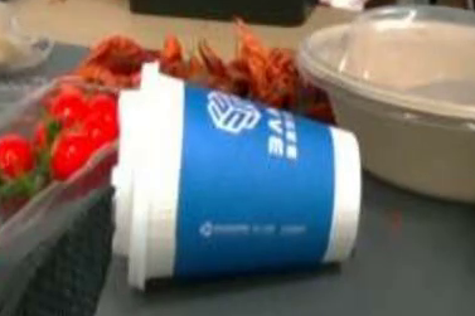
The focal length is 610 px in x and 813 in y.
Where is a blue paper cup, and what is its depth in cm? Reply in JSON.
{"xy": [233, 186], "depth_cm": 30.6}
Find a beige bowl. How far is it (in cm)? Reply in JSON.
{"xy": [444, 124], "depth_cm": 35.6}
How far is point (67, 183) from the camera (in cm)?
36.7
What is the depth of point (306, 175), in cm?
31.8
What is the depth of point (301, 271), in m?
0.352
